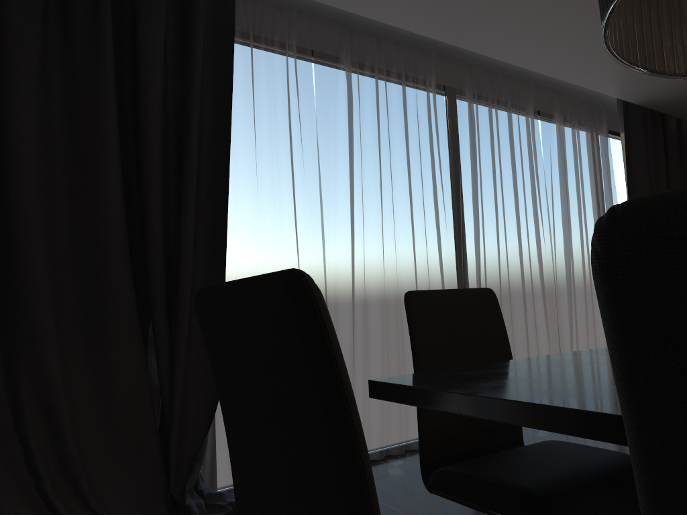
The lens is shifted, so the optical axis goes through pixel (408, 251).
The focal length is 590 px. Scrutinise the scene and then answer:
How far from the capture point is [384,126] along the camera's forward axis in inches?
151

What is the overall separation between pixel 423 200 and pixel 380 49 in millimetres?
1039

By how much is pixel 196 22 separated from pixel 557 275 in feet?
11.0

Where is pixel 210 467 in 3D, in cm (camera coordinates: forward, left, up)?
(291, 98, -106)

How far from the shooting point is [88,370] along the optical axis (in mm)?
2475

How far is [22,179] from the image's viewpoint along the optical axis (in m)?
2.32

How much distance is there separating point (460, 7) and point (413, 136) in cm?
102

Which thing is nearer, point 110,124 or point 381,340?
point 110,124

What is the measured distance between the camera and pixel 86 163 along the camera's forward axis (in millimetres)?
2514

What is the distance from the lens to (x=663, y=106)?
5.11 metres

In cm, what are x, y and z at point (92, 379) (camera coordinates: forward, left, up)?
(248, 133, -54)

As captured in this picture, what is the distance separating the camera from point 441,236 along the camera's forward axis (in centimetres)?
407

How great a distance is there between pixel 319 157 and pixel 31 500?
7.07 feet

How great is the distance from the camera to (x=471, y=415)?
103 centimetres

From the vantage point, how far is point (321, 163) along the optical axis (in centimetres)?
349

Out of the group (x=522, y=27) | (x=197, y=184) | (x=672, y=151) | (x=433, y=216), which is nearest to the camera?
(x=197, y=184)

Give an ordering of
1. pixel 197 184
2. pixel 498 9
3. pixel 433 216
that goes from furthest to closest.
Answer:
pixel 433 216 → pixel 498 9 → pixel 197 184

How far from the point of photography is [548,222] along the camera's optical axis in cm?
485

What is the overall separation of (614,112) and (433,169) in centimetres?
270

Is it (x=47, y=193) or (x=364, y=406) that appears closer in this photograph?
(x=47, y=193)

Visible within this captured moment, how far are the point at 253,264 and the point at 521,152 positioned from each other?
2.49 meters

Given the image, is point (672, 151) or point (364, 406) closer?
point (364, 406)

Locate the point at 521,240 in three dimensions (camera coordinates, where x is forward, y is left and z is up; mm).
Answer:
(4553, -873, 87)
